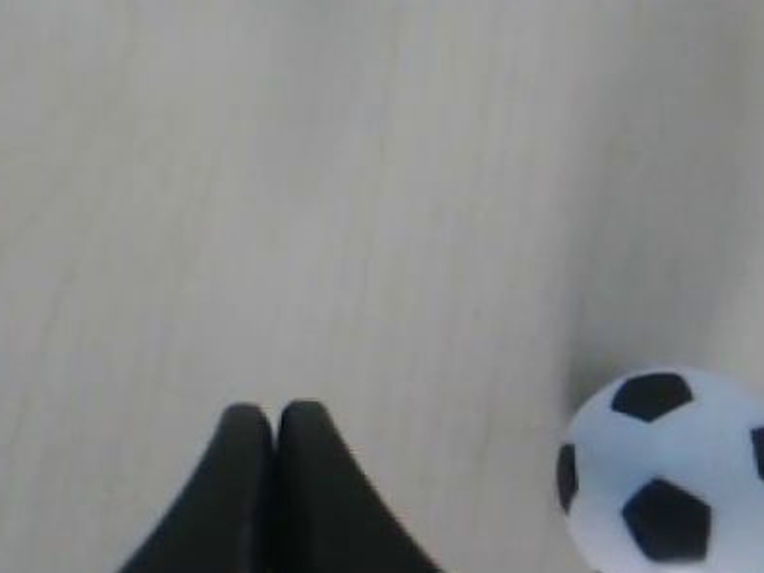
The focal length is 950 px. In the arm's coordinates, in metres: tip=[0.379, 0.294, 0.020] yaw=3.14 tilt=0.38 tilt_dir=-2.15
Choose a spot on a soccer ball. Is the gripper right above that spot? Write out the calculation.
Soccer ball: at (687, 494)
Where the gripper would land: (245, 424)
Gap right in the picture ≈ 0.052 m
Gap up in the picture ≈ -0.003 m
Picture right, in the arm's axes = (cos(yaw), sin(yaw)) = (cos(3.14), sin(3.14)) = (-1.000, 0.002)
Picture up, in the arm's axes = (-sin(yaw), cos(yaw)) = (-0.002, -1.000)
Move = gap right · picture right + gap up · picture up = 0.052 · (-1.000, 0.002) + (-0.003) · (-0.002, -1.000) = (-0.052, 0.003) m
Target = tip + move = (0.379, 0.294) + (-0.052, 0.003) = (0.327, 0.297) m
Length of the move = √((-0.052)² + 0.003²) = 0.052 m
Lined up (within 0.02 m)? 0.052 ≥ 0.02, so no
